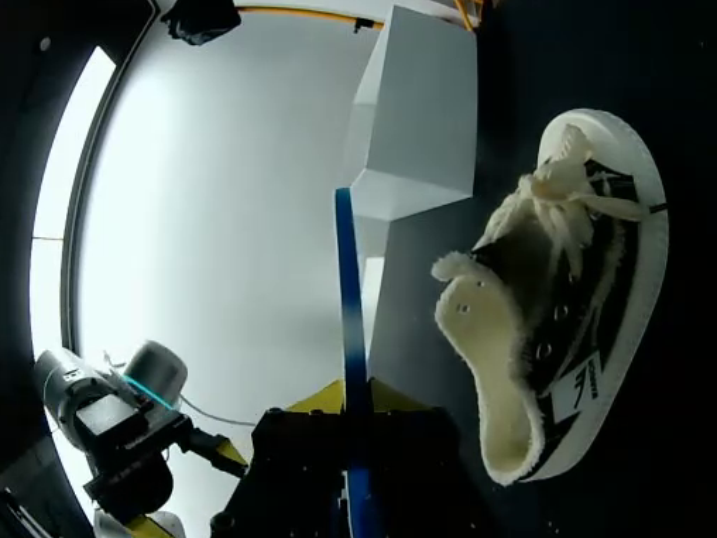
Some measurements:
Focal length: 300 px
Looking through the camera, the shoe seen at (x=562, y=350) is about 4.3in away.
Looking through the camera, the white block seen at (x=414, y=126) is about 13.0in away.
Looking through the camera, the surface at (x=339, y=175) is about 60.8in away.
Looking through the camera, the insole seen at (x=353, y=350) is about 3.9in away.
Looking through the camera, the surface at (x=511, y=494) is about 7.0in away.
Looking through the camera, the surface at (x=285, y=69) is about 55.8in away.
